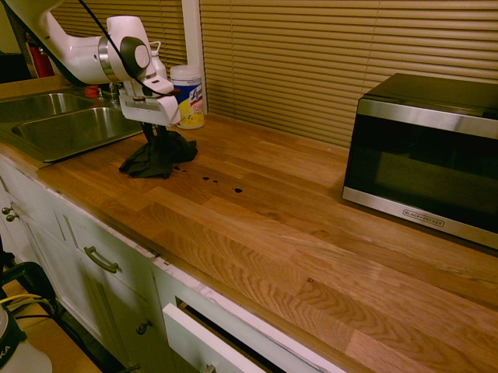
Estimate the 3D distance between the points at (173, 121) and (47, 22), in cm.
30.8
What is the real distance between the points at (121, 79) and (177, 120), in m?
0.160
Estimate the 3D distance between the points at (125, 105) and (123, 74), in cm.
20.2
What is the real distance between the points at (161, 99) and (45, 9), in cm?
28.9
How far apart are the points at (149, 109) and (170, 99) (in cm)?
7.5
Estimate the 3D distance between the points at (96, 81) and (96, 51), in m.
0.066
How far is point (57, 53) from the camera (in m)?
0.604
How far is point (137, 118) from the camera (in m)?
0.841
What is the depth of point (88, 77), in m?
0.656
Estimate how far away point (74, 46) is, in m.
0.631
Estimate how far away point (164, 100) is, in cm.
74.6
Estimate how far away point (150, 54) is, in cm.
74.7
